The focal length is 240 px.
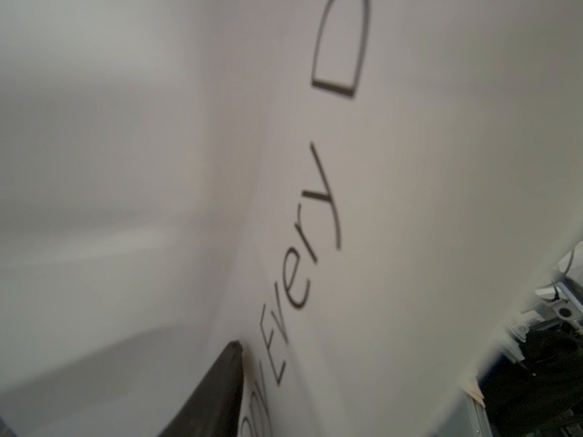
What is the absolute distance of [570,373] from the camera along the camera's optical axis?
130.8cm

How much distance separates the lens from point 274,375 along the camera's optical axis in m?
0.072

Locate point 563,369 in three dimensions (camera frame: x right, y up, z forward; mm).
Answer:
(1492, -778, 1339)

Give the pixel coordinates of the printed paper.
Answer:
(394, 189)

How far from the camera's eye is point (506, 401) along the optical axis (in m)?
1.488

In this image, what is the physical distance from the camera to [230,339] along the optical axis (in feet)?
0.332

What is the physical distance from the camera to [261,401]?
0.075 meters

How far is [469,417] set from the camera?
665mm

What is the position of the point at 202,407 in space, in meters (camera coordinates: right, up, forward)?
(-0.024, -0.048, 0.067)

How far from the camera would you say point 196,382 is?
142 millimetres

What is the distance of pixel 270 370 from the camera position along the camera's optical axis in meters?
0.074
